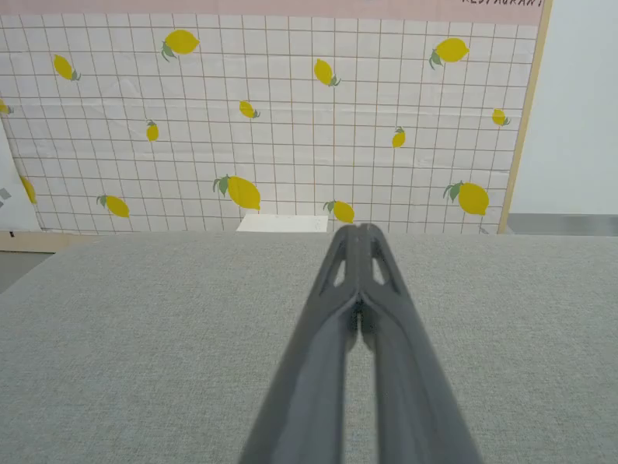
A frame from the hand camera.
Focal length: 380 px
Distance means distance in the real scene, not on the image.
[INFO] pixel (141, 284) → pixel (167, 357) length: 0.121 m.
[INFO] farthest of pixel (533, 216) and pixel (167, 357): Pixel (533, 216).
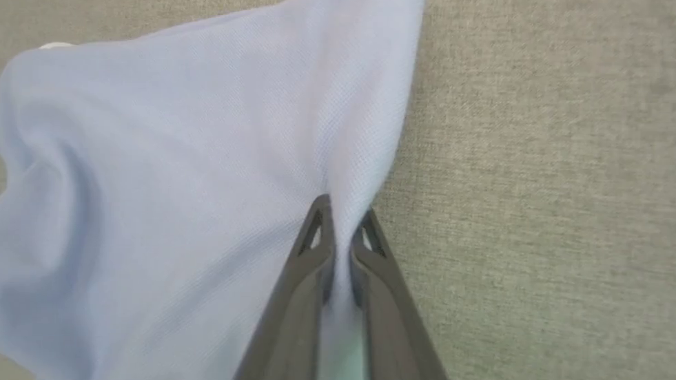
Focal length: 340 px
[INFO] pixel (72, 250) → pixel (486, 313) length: 0.187 m.
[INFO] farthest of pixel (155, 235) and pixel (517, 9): Pixel (155, 235).
